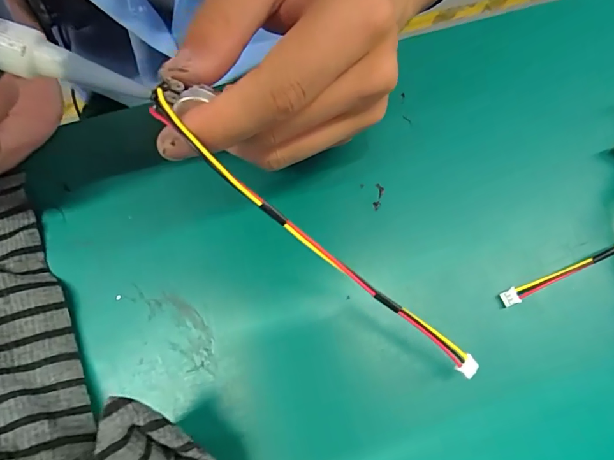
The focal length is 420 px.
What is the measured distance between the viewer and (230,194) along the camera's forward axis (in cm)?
22.7

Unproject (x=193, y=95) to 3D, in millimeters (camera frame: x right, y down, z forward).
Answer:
(-38, -46, 146)

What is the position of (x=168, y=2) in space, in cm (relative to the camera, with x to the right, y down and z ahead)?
(-9.8, -16.3, 30.7)

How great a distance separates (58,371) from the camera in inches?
7.05

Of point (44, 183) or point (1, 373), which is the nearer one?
point (1, 373)

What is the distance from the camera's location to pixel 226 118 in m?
0.136

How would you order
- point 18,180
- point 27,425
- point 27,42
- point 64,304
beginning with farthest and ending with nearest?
1. point 18,180
2. point 64,304
3. point 27,425
4. point 27,42

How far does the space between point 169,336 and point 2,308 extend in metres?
0.067

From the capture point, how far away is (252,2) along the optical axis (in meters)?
0.153

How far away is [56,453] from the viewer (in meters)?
0.157

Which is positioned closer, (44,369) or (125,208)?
(44,369)

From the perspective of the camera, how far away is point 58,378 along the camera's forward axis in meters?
0.178

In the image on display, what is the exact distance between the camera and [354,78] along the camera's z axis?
0.153m

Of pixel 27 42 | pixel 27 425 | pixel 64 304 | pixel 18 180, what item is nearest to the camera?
pixel 27 42

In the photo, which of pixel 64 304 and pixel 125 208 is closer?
pixel 64 304

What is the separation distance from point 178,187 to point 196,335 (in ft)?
0.259

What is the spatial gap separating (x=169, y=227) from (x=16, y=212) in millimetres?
67

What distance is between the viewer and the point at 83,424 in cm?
17.2

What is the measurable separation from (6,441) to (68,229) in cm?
9.5

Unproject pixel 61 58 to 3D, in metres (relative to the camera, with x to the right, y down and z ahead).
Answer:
(-0.074, -0.052, 0.134)

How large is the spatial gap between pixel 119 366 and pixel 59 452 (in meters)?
0.038

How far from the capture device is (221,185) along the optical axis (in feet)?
0.743

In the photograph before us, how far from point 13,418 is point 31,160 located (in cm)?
12.1
